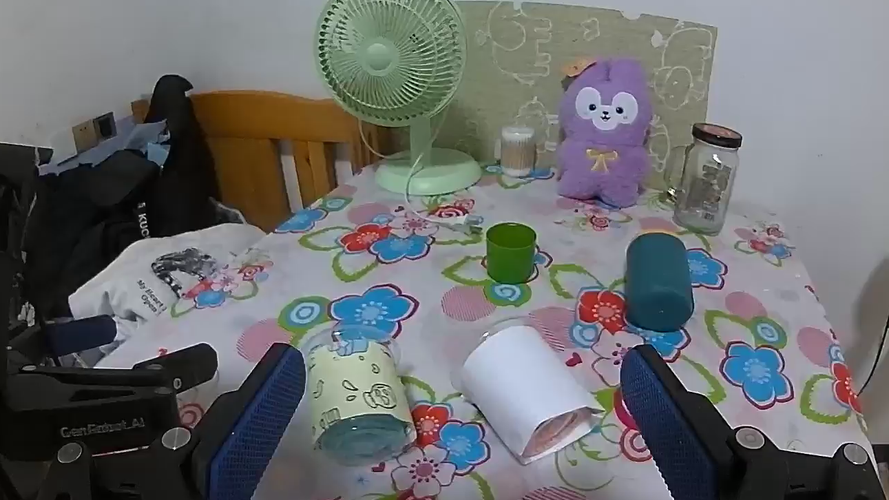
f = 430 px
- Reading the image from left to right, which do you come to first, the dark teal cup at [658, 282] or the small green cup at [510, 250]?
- the small green cup
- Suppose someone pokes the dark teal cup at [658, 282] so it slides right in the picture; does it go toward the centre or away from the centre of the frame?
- away from the centre
